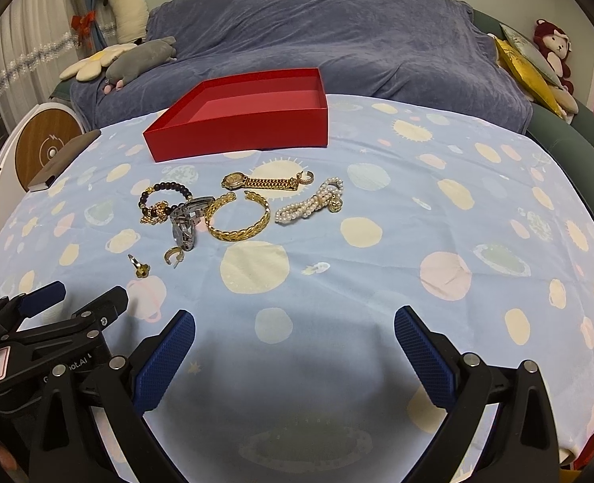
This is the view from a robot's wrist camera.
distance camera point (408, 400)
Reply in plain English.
The distance between the lens and point (408, 400) is 5in.

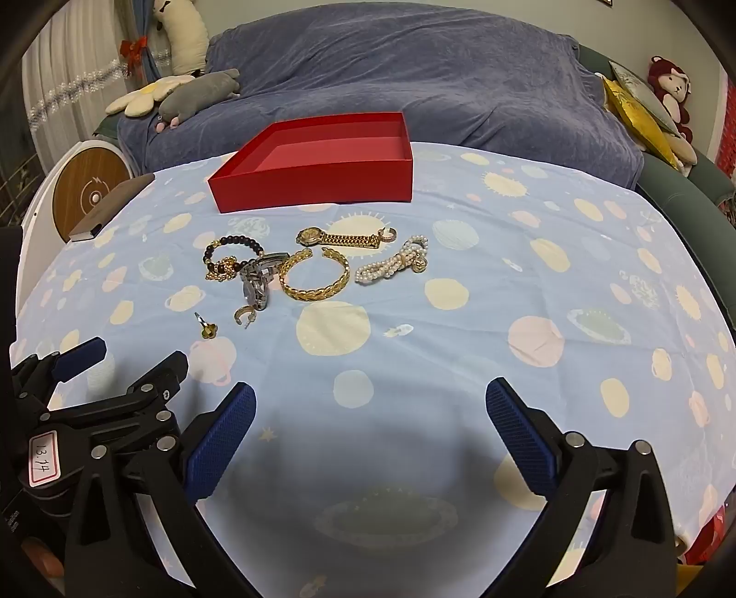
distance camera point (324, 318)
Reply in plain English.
The distance between the lens and point (324, 318) is 8in.

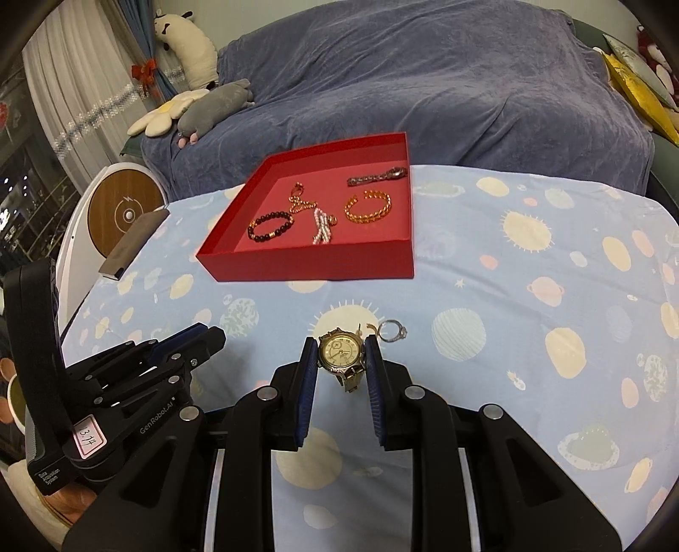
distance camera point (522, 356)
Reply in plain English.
The distance between the lens and point (522, 356) is 6in.

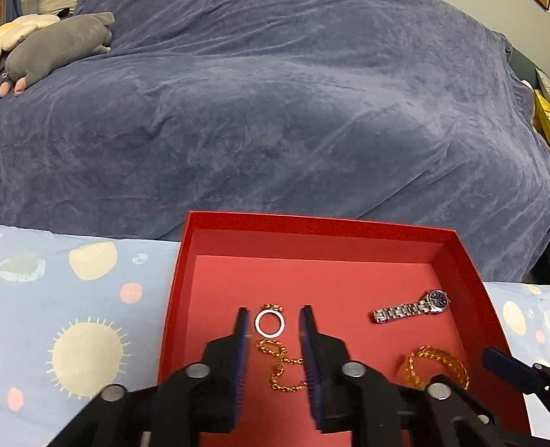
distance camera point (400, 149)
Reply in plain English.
The distance between the lens and point (400, 149) is 23in.

